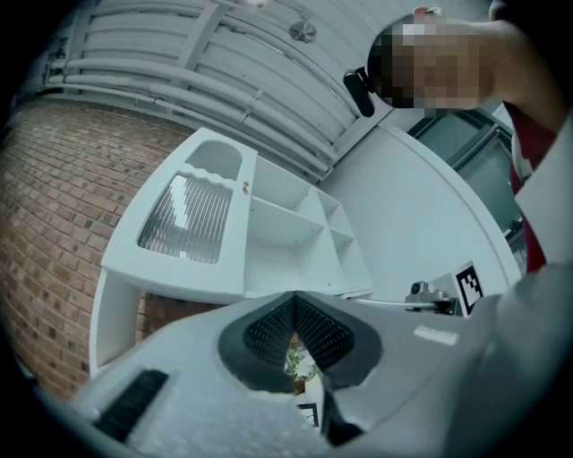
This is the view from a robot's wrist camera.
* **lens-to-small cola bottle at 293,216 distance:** Not in this picture
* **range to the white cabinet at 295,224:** 62 centimetres
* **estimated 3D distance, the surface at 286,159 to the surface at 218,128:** 71 centimetres
